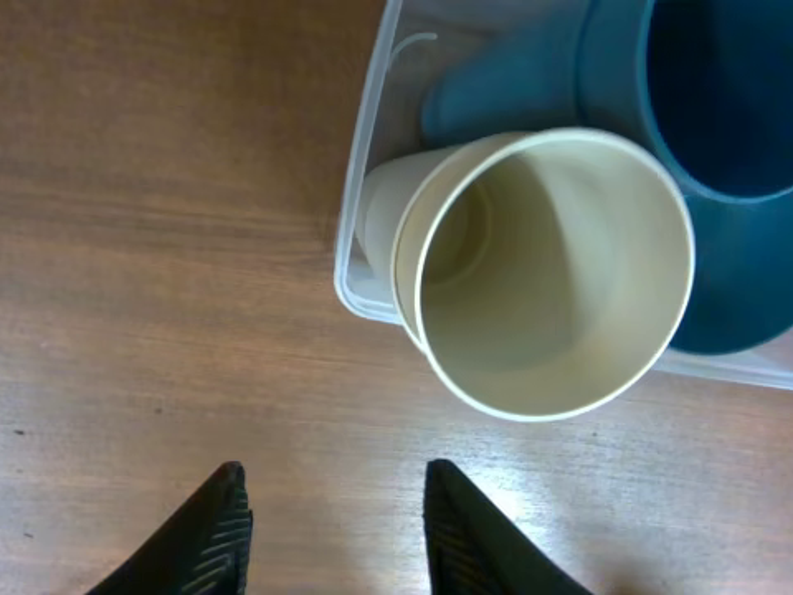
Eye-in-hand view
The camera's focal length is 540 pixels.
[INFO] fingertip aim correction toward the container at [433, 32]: 5.7 cm right / 7.5 cm up
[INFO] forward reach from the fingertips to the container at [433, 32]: 30.4 cm
